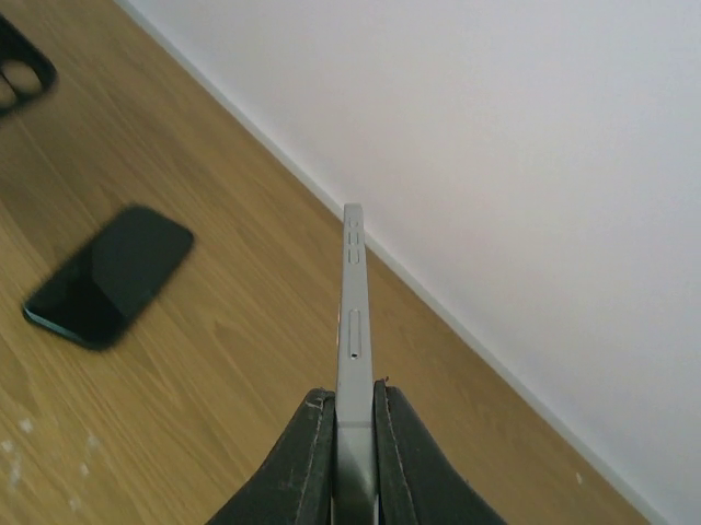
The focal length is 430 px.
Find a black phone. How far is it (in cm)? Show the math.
Location: (89, 303)
Endpoints: (78, 249), (145, 305)
Span in the image = √((145 - 78)² + (305 - 249)²) = 87 px
Real span ≈ 7.8 cm
Distance from the camera = focal length × real span / span in the image = 430 × 7.8 / 87 = 38.6 cm
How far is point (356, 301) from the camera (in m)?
0.113
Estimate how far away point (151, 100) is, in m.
0.546
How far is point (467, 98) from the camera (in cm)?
43.0
